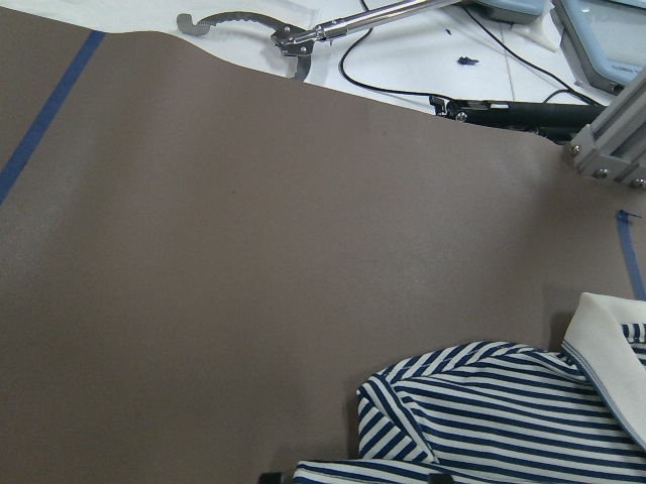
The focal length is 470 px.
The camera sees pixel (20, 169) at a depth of 26.5cm.
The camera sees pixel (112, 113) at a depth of 30.0cm.
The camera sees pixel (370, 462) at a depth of 20.6cm.
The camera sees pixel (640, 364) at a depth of 27.2cm.
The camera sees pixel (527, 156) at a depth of 36.6cm.
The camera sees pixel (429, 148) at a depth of 34.9cm.
